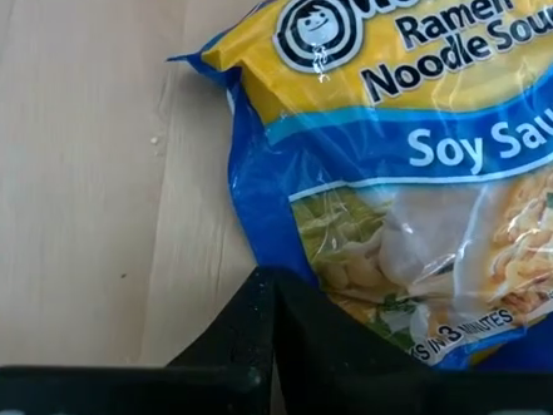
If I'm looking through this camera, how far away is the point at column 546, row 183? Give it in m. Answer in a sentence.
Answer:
The depth is 0.106 m.
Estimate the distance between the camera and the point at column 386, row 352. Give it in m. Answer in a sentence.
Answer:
Its depth is about 0.064 m.
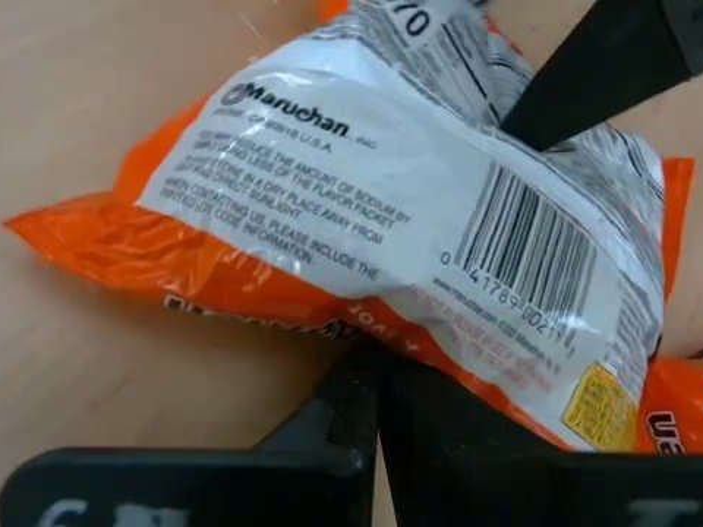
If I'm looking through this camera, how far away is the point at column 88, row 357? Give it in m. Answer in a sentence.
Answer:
The depth is 0.074 m.
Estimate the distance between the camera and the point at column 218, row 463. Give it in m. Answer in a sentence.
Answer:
Its depth is about 0.035 m.
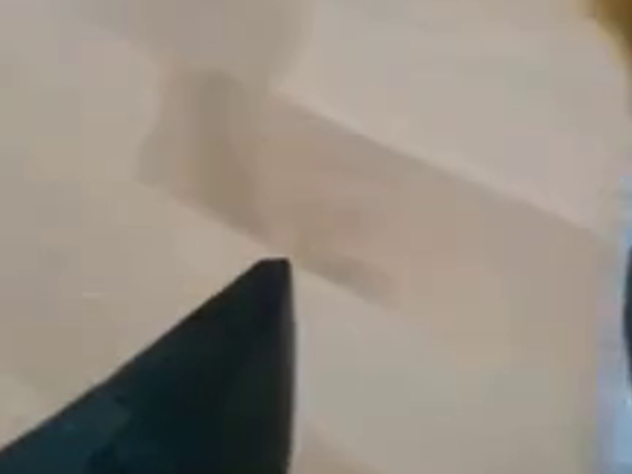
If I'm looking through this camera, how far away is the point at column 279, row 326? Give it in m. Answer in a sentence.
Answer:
The depth is 0.092 m.
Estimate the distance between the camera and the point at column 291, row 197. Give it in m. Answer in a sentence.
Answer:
Its depth is about 0.317 m.
